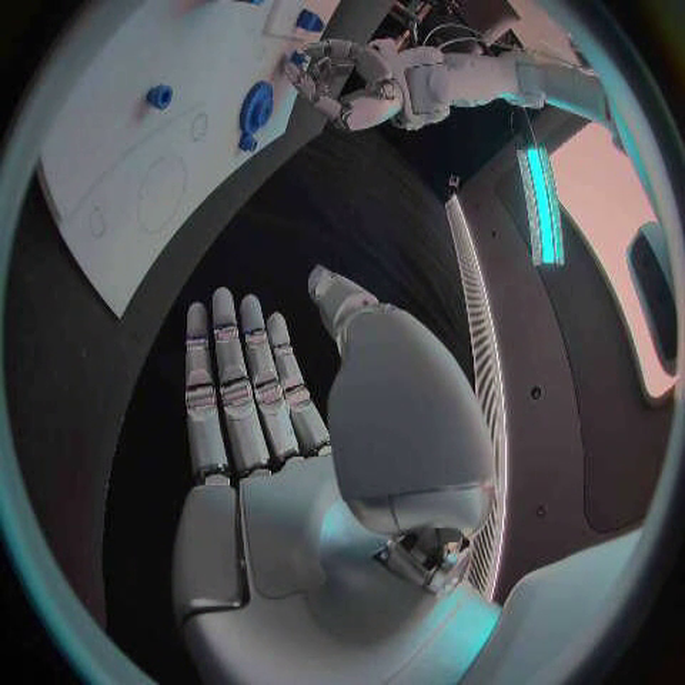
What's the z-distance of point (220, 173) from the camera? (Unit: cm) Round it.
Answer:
19 centimeters, roughly.
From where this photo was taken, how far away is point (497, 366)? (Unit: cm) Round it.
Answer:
Looks like 142 centimeters.
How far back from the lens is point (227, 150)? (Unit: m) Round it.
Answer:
I'd say 0.18 meters.
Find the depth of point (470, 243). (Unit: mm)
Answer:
2048 millimeters.
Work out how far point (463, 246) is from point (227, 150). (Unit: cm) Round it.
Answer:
My estimate is 285 centimeters.
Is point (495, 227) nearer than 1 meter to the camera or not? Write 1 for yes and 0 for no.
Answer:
0
